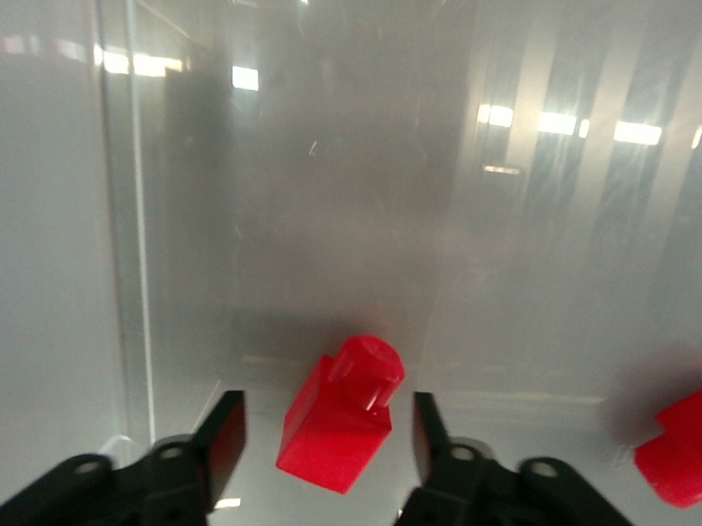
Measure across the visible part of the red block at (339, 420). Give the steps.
Physical size ≈ 6.0 cm
Endpoints: (305, 480), (384, 342)
Size in pixels = √((384 - 305)² + (480 - 342)²) = 159 px
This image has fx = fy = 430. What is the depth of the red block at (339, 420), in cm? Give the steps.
Depth = focal length · physical size / size in pixels = 430 · 6.0 / 159 = 16.2 cm
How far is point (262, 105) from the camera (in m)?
0.148
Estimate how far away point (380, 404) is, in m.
0.156
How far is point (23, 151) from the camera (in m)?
0.155
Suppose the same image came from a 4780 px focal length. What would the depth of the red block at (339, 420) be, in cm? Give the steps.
Depth = focal length · physical size / size in pixels = 4780 · 6.0 / 159 = 180.4 cm
